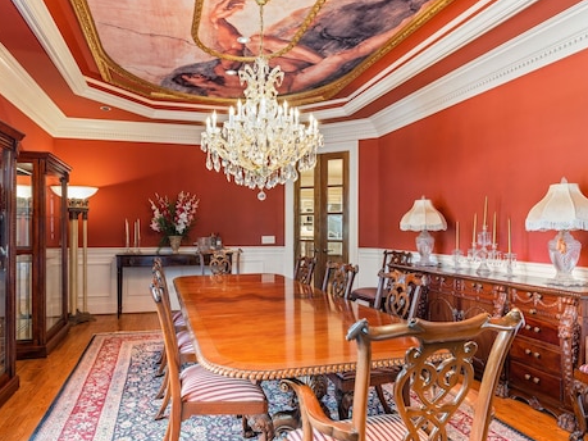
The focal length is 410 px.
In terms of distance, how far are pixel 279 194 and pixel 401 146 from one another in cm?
199

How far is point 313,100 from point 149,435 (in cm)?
442

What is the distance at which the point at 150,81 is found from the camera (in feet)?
15.6

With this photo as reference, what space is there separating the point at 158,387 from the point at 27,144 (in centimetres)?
319

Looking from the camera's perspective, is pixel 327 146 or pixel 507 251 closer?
pixel 507 251

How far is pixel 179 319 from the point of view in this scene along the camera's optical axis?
352cm

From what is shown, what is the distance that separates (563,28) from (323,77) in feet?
7.61

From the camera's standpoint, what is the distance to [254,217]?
646 centimetres

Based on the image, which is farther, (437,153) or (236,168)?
(437,153)

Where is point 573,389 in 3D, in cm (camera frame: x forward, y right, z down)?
(258, 165, 101)

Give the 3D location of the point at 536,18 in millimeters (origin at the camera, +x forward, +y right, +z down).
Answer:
(3154, 1731, -1452)

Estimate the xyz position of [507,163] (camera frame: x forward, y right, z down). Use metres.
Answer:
(3.86, 1.89, -0.51)

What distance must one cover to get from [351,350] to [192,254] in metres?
4.41

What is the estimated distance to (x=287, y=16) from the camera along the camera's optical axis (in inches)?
133

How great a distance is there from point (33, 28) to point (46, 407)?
273 cm

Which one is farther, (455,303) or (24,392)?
(455,303)

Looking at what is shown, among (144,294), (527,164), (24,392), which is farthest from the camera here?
(144,294)

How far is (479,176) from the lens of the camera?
4.19 meters

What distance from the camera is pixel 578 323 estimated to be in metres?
2.63

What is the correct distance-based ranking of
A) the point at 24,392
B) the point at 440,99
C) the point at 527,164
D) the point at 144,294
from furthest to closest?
the point at 144,294 → the point at 440,99 → the point at 527,164 → the point at 24,392

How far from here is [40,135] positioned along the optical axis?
486 centimetres

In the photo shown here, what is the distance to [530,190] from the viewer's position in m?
3.62

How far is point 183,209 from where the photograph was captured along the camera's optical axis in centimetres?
597
